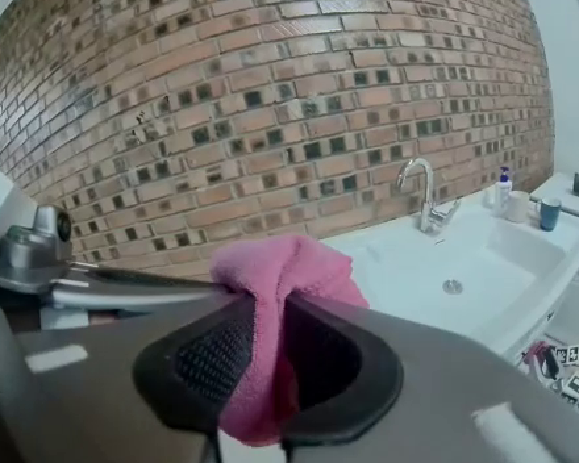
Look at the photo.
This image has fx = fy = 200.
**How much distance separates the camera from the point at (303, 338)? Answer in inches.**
roughly 3.8 in

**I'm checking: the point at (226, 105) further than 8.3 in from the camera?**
yes

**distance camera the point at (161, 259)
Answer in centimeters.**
roughly 62.6 cm

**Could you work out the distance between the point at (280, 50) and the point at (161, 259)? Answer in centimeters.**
roughly 76.8 cm

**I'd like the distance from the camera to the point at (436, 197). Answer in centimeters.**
roughly 64.8 cm

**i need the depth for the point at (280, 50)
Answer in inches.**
roughly 15.7 in

